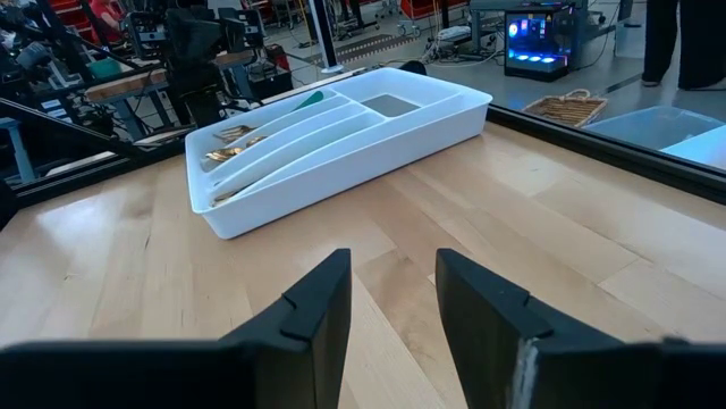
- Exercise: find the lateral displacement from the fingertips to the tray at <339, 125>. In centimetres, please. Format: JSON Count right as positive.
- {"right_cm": -4.4}
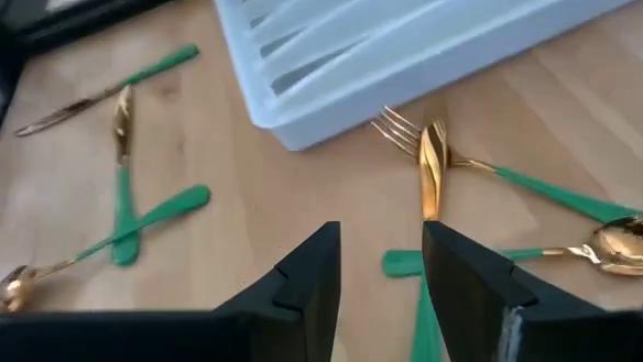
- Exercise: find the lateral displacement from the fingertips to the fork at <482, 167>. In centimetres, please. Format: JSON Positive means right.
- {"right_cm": 8.3}
